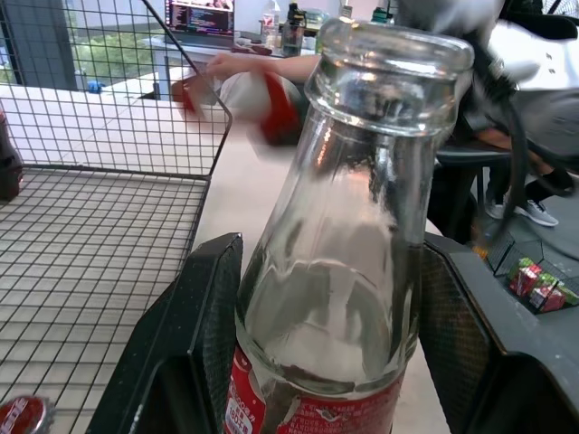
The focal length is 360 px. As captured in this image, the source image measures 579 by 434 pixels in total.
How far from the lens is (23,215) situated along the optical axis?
0.303 metres

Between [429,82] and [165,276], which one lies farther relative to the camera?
[165,276]

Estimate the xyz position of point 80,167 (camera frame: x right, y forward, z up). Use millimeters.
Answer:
(-224, 375, 51)

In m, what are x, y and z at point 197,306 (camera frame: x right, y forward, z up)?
(-0.017, 0.064, -0.016)

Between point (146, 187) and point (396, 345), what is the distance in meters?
0.336

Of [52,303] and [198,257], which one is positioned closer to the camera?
[198,257]

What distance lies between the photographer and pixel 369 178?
0.076 m

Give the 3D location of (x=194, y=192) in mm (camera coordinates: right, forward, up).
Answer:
(-100, 366, 24)

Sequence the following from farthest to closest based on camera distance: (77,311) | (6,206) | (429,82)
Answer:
(6,206) > (77,311) > (429,82)

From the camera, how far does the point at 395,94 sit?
0.230ft

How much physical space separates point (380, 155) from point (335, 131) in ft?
0.035

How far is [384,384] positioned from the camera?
8.1 centimetres

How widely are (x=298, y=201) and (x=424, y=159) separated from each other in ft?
0.094

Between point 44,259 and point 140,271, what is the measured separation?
2.90 inches

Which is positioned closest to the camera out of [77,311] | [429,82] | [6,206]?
[429,82]

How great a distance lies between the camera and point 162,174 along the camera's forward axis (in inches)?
15.08

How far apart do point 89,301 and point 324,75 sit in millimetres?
229

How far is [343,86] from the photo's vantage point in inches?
2.84

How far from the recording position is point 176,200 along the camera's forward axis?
35.0cm

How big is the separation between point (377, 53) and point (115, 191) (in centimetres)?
34.1

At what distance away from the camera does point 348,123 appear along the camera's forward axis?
7.3 centimetres

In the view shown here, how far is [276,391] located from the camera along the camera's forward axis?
81mm
